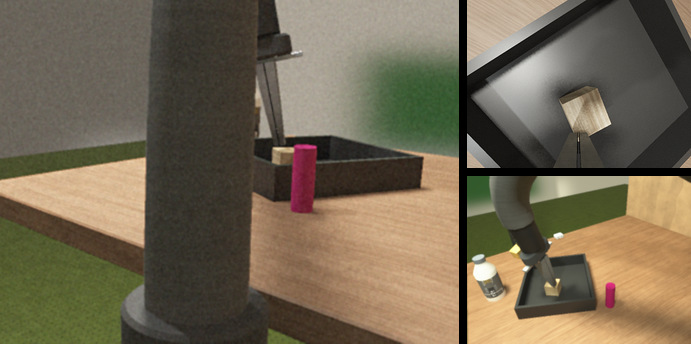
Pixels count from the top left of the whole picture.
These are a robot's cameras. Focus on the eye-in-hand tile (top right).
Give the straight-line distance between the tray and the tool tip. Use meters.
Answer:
0.086
